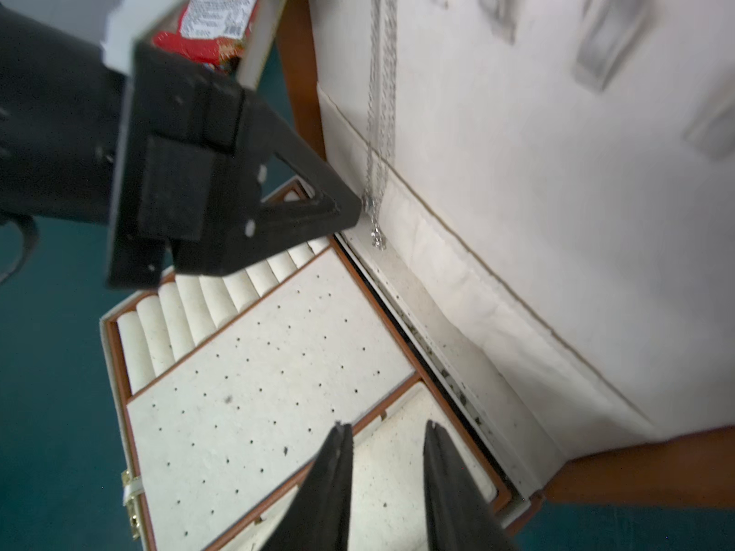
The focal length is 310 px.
how far is the spot at pixel column 116, row 98 from the spot at pixel column 577, row 241 in real life
Tell me briefly.
Answer: Around 0.147 metres, point to point.
please estimate depth for the spot at pixel column 687, row 323
Tell me briefly.
Answer: Maybe 0.072 metres.
What distance separates the spot at pixel column 406, row 294 from the camera? Tell me briefly.
Answer: Maybe 0.187 metres.
Am I right that the spot at pixel column 116, row 98 is closer to the camera than the spot at pixel column 592, row 53, or not?
Answer: No.
What's the camera depth reading for the spot at pixel column 577, row 241? Tell me briefly.
Answer: Depth: 0.085 metres.
